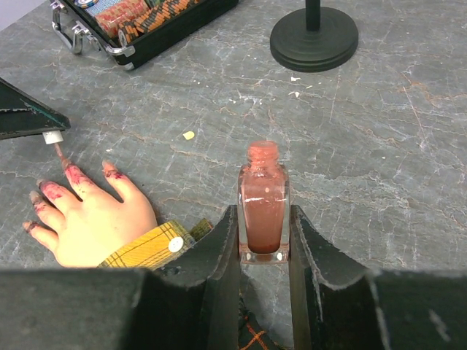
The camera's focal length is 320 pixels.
The way the round black stand seen at (315, 36) must go, vertically in the frame, to land at the polish bottle is down.
the round black stand seen at (315, 36) is the destination; in depth from the camera, the polish bottle goes farther
To bring the round black stand seen at (315, 36) to the horizontal middle of the image, push it to the left.
